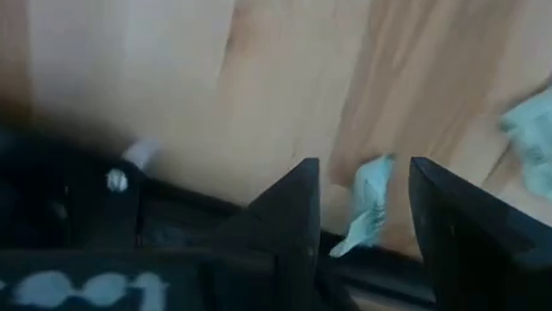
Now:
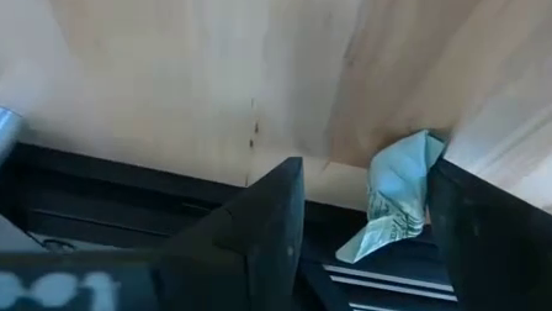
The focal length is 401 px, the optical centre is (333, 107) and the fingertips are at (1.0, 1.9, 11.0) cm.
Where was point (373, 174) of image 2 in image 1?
[357, 186]
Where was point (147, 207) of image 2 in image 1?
[208, 220]
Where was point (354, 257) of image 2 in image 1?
[341, 252]
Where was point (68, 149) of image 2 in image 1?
[169, 180]
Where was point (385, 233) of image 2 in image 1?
[363, 230]
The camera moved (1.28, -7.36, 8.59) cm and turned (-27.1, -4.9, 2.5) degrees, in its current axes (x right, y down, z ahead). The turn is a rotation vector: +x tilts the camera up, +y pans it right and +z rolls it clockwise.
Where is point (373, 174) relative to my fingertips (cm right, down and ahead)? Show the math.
Match in image 1: (357, 186)
Lens distortion: small
With the camera's turn undone = (357, 186) rotated by (27.1, 4.9, -2.5) degrees = (392, -10)
Parallax in y = -10 - 174 = -184 px
Pixels from centre = -10 - 107 = -117 px
Depth = (focal length * move down - pixels from centre * move ahead) / parallax = (401 * (-7.36) - (-117) * 8.59) / (-184) = (-2951.36 - (-1005.03)) / (-184) = -1946.33 / (-184) = 10.6 cm
Right of the camera = (x - centre x) * depth / focal length = (373 - 333) * 10.6 / 401 = 1.1 cm
Down from the camera = (y - centre y) * depth / focal length = (174 - 107) * 10.6 / 401 = 1.8 cm
Offset = (right, down, depth) - fingertips = (1.1, 1.8, 10.6) - (1.0, 1.9, 11.0) = (0.1, -0.1, -0.4) cm
Between the fingers? yes
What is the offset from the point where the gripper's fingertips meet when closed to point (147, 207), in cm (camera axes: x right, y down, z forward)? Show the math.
Match in image 1: (208, 220)
Lens distortion: small
With the camera's turn undone = (208, 220) rotated by (27.1, 4.9, -2.5) degrees = (248, 30)
Parallax in y = 30 - 207 = -177 px
Pixels from centre = 30 - 107 = -77 px
Depth = (focal length * move down - pixels from centre * move ahead) / parallax = (401 * (-7.36) - (-77) * 8.59) / (-177) = (-2951.36 - (-661.43)) / (-177) = -2289.93 / (-177) = 12.9 cm
Right of the camera = (x - centre x) * depth / focal length = (147 - 333) * 12.9 / 401 = -6.0 cm
Down from the camera = (y - centre y) * depth / focal length = (207 - 107) * 12.9 / 401 = 3.2 cm
Offset = (right, down, depth) - fingertips = (-6.0, 3.2, 12.9) - (1.0, 1.9, 11.0) = (-7.0, 1.3, 1.9) cm
Between the fingers? no
